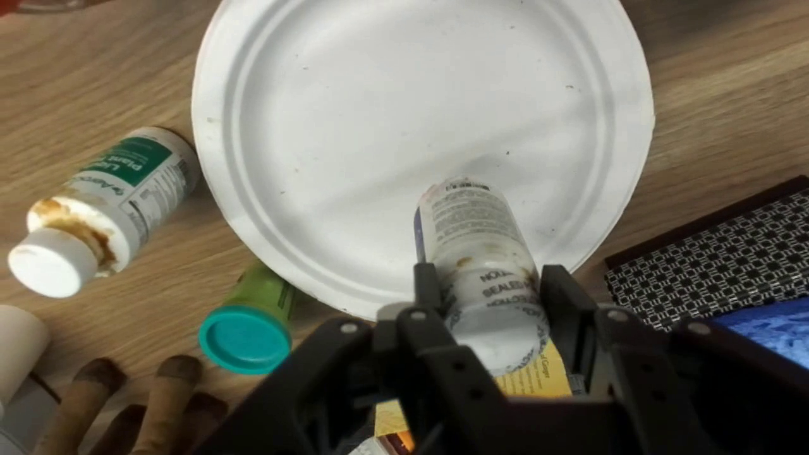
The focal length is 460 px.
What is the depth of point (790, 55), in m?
0.211
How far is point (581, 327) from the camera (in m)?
0.133
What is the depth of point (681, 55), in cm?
21.3
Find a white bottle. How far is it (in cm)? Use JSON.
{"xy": [483, 252], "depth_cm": 16.7}
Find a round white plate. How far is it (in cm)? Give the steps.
Position in the image: (380, 113)
Opposite edges: (200, 159), (645, 159)
Apparent size = 645 - 200 = 445 px
Physical size: about 22.0 cm
Distance from the camera = focal length * physical size / apparent size = 460 * 22.0 / 445 = 22.7 cm
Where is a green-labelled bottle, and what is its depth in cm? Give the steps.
Position in the image: (123, 202)
Opposite edges: (75, 173), (135, 256)
Apparent size = sqrt((135 - 75)^2 + (256 - 173)^2) = 102 px
Physical size: about 4.3 cm
Distance from the camera = focal length * physical size / apparent size = 460 * 4.3 / 102 = 19.4 cm
